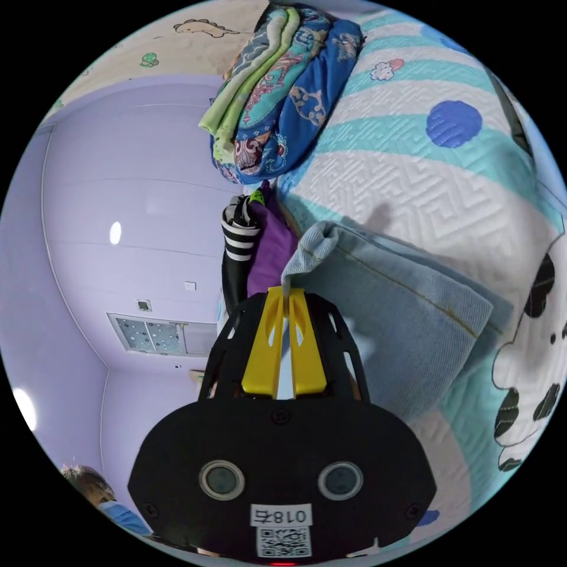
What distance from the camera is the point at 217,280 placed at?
1395 millimetres

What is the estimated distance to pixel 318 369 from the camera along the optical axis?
6.6 cm

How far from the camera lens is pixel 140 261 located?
3.431 feet

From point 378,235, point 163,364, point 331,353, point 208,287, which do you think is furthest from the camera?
point 163,364

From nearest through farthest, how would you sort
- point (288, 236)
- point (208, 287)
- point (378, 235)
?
point (378, 235)
point (288, 236)
point (208, 287)

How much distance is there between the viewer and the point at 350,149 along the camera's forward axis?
16.2cm

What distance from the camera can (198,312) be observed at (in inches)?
62.05

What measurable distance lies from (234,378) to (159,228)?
1359mm

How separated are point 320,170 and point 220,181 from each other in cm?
99.9

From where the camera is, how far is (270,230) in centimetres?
24.4

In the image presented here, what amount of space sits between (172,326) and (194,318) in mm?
326

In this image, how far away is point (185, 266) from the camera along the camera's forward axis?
122.0 cm

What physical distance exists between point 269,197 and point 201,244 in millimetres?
1001

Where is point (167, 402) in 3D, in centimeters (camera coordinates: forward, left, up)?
(192.4, 193.1, -184.4)

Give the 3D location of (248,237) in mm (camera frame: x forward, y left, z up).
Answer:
(253, 59, 82)

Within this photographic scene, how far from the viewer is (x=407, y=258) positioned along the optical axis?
110 millimetres

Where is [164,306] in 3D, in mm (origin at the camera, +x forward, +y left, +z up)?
(1397, 1207, -169)

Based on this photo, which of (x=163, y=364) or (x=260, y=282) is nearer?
(x=260, y=282)

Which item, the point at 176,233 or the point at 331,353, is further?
the point at 176,233

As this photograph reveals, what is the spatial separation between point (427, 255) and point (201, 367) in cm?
291.6

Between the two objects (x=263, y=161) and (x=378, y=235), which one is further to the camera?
(x=263, y=161)

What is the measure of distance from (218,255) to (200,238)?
196 mm

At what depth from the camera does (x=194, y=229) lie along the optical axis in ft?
3.50
